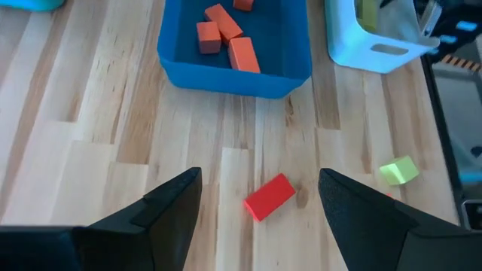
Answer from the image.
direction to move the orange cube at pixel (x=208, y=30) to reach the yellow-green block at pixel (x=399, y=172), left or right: right
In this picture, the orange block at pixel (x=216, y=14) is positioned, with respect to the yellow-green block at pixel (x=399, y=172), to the left.
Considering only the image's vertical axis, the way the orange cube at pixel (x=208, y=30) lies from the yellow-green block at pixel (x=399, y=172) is up.
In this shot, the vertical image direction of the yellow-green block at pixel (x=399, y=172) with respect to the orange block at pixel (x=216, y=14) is down.
